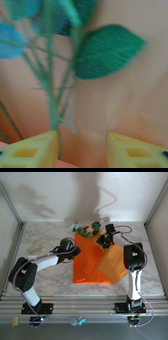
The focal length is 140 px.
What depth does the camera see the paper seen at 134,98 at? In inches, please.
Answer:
about 3.1 inches
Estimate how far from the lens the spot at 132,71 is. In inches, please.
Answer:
about 2.9 inches
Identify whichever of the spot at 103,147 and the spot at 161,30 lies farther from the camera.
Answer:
the spot at 103,147
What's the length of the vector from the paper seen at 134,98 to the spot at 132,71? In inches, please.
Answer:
about 0.6 inches
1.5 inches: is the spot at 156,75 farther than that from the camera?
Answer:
yes
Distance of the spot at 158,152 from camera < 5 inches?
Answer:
yes
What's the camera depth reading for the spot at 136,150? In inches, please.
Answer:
about 2.8 inches
